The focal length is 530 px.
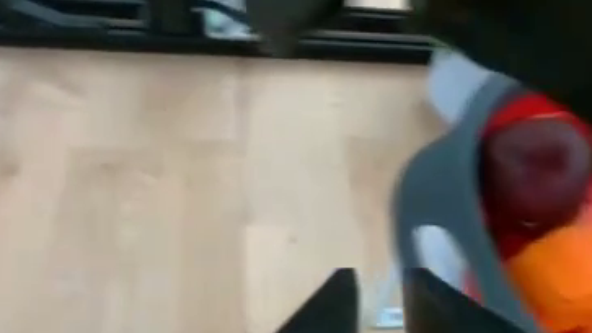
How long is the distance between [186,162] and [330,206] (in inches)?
5.03

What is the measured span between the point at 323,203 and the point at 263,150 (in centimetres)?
7.6

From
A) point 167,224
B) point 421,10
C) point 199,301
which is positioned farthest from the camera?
point 167,224

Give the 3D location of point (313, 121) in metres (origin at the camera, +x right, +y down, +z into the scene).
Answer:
(0.018, -0.042, 0.504)

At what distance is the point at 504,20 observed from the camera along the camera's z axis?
0.421 ft

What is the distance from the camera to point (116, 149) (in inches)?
17.94

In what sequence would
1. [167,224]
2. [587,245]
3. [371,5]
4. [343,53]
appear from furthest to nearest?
[371,5] > [343,53] > [167,224] > [587,245]

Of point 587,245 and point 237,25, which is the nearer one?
point 587,245

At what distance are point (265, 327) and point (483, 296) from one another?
0.786 ft

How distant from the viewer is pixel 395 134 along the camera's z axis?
50.4 centimetres

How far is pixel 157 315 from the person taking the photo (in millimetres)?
360

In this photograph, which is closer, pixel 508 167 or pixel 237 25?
pixel 508 167

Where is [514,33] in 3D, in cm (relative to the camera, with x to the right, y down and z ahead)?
(5.4, -3.3, 12.9)

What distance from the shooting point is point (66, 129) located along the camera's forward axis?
463 millimetres

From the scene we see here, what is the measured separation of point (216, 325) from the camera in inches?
14.17

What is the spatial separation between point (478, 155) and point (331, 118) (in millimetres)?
321

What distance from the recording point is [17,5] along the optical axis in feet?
1.644

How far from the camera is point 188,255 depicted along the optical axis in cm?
39.5

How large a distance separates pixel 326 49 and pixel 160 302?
0.318m

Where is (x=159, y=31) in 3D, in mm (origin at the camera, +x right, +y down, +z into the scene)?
(-133, -130, 529)

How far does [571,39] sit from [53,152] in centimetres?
41.9

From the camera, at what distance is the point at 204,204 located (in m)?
0.427
